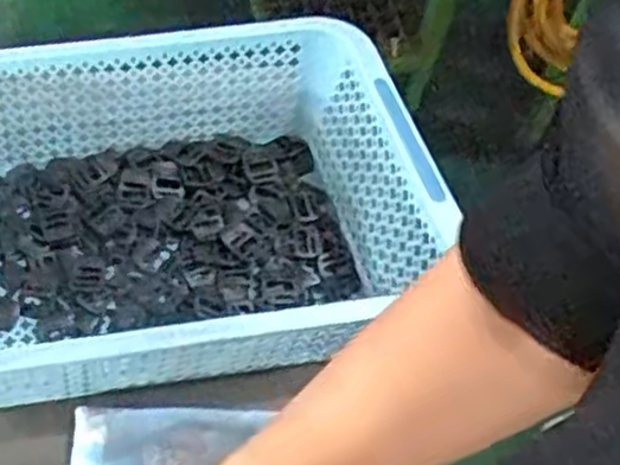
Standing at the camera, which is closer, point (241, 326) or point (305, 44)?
point (241, 326)

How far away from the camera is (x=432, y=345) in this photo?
0.385 m

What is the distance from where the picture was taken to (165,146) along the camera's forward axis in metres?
0.758

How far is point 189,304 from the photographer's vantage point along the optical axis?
660mm

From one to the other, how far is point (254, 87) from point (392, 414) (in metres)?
0.430

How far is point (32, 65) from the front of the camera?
2.154 ft

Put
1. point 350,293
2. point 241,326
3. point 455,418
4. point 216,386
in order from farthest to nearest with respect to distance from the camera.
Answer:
point 350,293
point 216,386
point 241,326
point 455,418

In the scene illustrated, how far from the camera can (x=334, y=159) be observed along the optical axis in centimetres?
75.2

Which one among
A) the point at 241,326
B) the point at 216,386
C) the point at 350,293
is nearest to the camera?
the point at 241,326

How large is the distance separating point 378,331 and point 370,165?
319 mm

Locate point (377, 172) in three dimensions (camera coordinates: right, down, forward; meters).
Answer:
(0.050, -0.048, 0.689)

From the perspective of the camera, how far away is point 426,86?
156.0 cm

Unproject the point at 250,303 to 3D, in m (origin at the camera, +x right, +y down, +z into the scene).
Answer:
(-0.048, 0.056, 0.673)

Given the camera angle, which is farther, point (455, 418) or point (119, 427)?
point (119, 427)

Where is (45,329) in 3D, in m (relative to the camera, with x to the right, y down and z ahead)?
(-0.203, 0.076, 0.626)

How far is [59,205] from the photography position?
27.20 inches

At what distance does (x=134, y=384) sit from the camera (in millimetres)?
607

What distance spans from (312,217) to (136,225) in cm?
14.9

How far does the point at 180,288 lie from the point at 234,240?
0.066 metres

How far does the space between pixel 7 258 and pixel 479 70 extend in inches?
44.04

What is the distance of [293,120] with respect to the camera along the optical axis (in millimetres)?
787

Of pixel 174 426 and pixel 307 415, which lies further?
pixel 174 426

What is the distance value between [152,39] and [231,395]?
29.5cm
